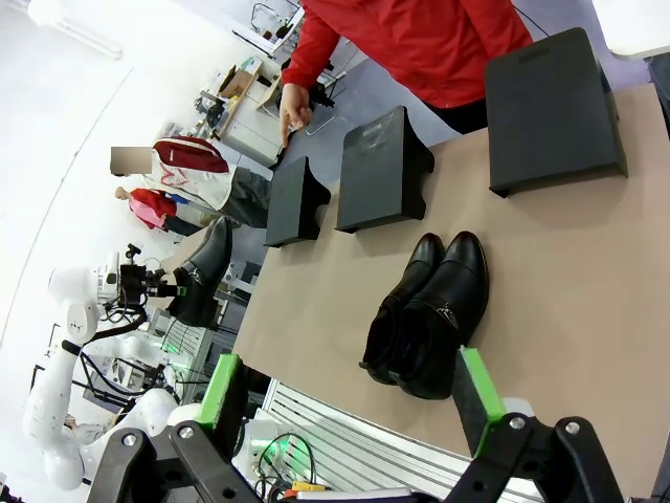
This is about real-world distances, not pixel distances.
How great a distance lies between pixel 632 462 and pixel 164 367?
2213 mm

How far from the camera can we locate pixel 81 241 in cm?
409.3

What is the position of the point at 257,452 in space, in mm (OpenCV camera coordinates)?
(-224, 547, 966)

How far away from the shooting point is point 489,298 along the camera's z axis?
1.787 feet

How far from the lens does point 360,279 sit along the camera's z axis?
2.701ft

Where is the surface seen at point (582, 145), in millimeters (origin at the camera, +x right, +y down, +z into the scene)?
(334, -154, 423)

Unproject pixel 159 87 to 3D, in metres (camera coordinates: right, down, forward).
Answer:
(-2.670, -2.592, 4.920)

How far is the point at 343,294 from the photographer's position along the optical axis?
850 mm

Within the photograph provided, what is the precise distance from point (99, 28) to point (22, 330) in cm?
427.8

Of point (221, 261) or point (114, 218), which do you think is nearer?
point (221, 261)

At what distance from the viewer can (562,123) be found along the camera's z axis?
0.45 meters

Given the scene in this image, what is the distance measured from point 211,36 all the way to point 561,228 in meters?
5.57

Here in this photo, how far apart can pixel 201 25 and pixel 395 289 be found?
5.47 metres

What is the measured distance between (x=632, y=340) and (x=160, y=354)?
2.17 metres

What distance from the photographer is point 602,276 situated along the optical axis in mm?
406

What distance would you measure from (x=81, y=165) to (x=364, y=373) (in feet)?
16.92

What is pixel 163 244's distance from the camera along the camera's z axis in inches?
193.50

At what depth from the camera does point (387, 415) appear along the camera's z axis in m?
0.60

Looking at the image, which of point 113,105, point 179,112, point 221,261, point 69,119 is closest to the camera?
point 221,261

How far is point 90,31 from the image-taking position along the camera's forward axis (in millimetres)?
4028

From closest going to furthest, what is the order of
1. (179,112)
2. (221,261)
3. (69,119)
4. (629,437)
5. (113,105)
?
(629,437) < (221,261) < (69,119) < (113,105) < (179,112)

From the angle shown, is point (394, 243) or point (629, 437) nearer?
point (629, 437)

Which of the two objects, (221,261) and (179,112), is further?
(179,112)
